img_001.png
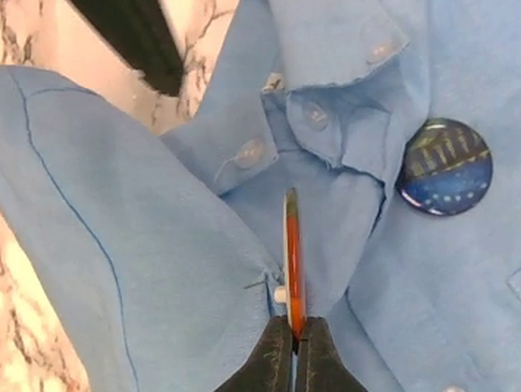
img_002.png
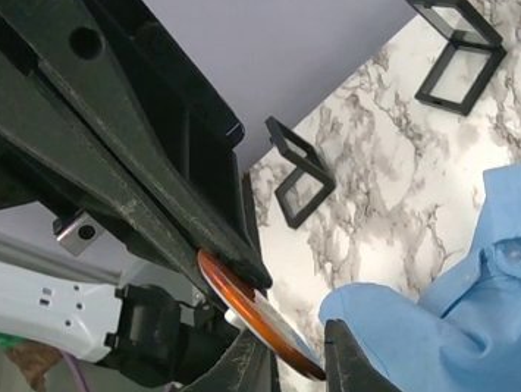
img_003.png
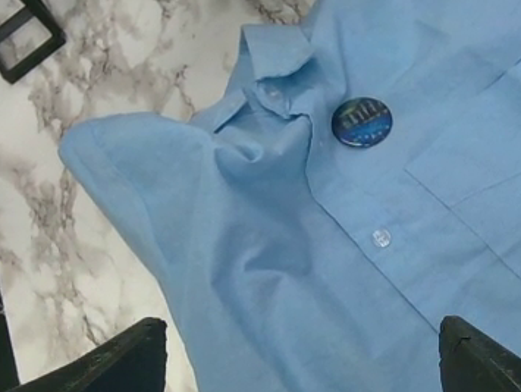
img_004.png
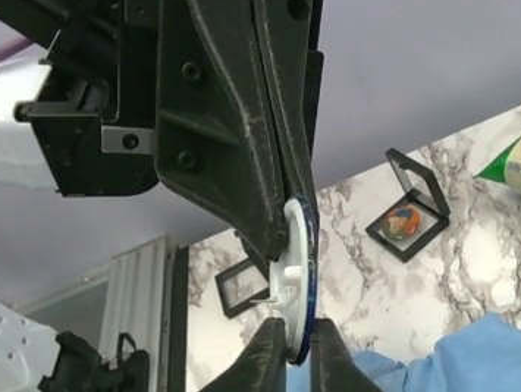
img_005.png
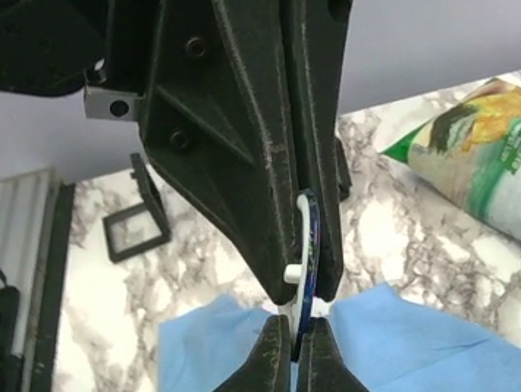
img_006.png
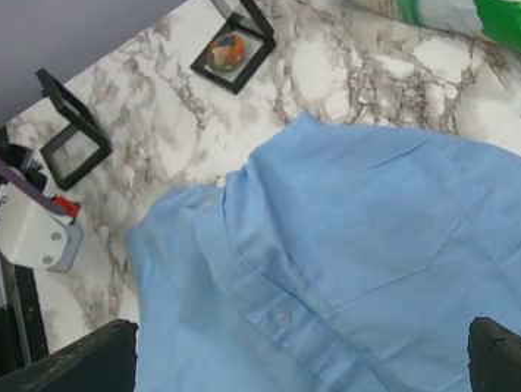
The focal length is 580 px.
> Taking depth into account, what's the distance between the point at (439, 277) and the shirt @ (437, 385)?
Approximately 2.5 inches.
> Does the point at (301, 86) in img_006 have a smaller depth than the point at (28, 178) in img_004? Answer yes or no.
No.
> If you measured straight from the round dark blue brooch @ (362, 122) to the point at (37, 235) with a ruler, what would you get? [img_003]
Approximately 11.4 inches.
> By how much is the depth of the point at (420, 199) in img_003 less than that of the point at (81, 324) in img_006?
7.3 inches.
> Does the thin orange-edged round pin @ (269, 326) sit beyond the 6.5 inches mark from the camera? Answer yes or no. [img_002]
No.
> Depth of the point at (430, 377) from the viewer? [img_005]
Approximately 13.7 inches.
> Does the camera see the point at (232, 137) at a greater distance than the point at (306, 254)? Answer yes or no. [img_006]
Yes.
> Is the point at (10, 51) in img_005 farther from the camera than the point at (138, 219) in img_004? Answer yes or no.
No.
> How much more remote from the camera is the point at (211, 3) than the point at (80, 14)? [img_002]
Approximately 19.6 inches.
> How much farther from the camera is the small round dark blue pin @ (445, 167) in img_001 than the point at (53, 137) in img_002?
2.9 inches.
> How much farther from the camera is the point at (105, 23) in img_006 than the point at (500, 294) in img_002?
15.1 inches.
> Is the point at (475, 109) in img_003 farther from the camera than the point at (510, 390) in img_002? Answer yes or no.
Yes.
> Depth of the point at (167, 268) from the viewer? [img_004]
Approximately 31.6 inches.
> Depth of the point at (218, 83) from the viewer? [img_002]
Approximately 28.5 inches.
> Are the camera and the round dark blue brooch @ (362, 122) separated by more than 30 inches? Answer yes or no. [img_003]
No.
